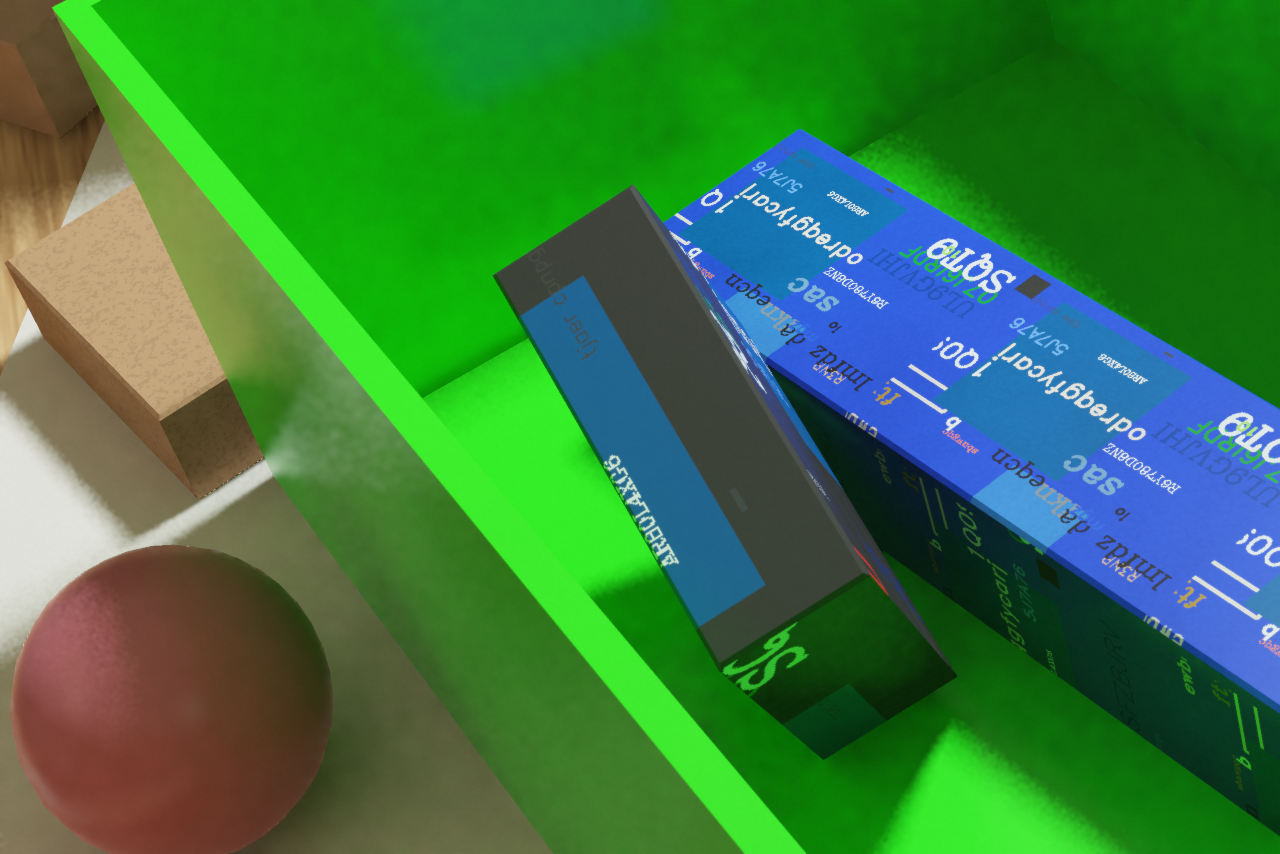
**What's nearer the camera in this picture, the spot at pixel (389, 242) or the ball at pixel (171, 703)?**
The ball at pixel (171, 703)

**depth from camera for the spot at pixel (83, 747)
Answer in millimeters.**
501mm

**How much more depth does the spot at pixel (680, 697) have than the box at pixel (722, 478) in millimeters?**
73mm

**From the camera, how far is the spot at pixel (1215, 122) in millimeters?**
596mm

